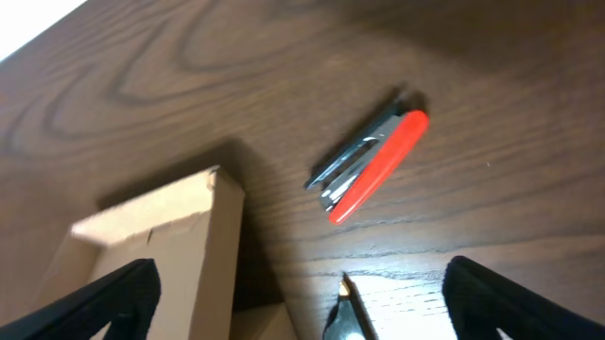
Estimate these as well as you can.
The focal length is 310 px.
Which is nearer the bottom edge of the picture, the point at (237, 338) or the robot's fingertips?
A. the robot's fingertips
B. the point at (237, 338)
B
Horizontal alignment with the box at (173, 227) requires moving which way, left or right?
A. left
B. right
A
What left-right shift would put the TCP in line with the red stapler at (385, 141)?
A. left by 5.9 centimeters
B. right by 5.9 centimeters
B
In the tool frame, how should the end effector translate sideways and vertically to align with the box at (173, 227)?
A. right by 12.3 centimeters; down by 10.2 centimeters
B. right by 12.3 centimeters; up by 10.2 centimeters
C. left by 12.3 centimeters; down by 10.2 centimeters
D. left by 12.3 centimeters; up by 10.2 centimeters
C
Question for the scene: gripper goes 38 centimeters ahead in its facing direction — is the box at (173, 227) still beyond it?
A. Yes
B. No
B
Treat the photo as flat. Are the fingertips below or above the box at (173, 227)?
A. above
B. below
B
